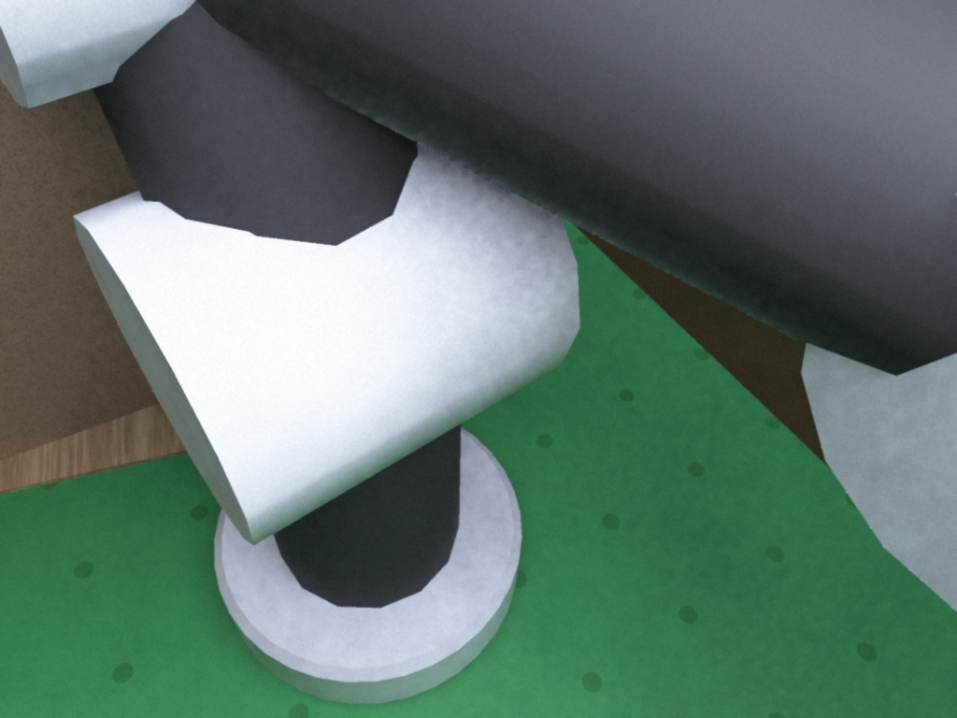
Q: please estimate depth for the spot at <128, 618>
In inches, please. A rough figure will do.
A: 14 inches.
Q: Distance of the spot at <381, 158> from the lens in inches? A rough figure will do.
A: 8 inches.
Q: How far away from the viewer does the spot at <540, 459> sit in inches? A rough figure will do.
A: 17 inches.
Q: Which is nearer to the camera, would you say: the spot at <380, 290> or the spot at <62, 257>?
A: The spot at <380, 290>.
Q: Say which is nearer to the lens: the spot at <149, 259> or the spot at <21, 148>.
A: The spot at <149, 259>.
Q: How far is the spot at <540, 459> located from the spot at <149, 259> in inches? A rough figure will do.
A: 10 inches.
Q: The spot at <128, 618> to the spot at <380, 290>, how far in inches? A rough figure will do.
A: 10 inches.
